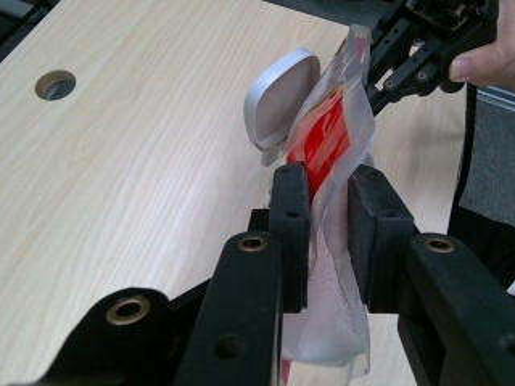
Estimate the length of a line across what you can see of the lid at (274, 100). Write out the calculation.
Real size ≈ 7.7 cm
Endpoints: (253, 142), (302, 48)
Size in the image = √((302 - 253)² + (142 - 48)²) = 106 px
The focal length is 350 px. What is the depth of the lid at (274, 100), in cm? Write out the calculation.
Depth = focal length · real size / size in the image = 350 · 7.7 / 106 = 25.4 cm
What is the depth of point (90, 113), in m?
0.426
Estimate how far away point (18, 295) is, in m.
0.337
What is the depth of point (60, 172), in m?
0.392
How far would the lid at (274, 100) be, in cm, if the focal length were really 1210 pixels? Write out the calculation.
Depth = focal length · real size / size in the image = 1210 · 7.7 / 106 = 87.9 cm
